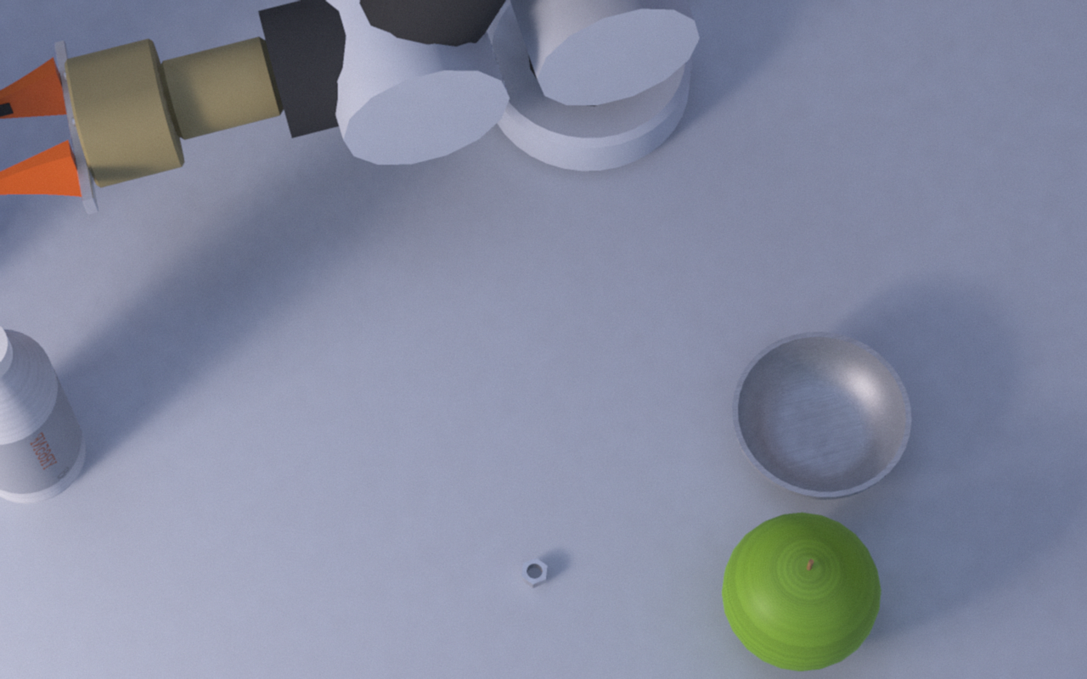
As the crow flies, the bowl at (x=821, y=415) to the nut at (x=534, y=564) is 0.18 m.
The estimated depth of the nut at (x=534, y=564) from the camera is 1.25 m.
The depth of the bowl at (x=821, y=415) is 1.28 m.
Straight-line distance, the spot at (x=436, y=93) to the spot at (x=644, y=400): 0.21 m.
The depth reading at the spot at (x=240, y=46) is 1.24 m.
